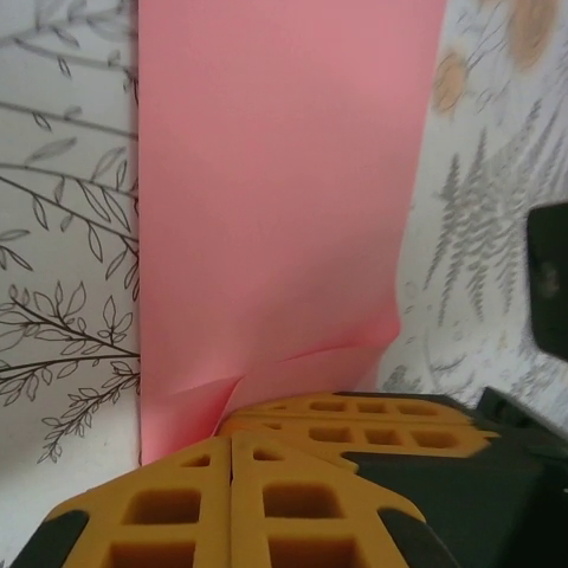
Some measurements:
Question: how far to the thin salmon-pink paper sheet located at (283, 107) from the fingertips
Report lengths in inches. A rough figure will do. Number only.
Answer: 3

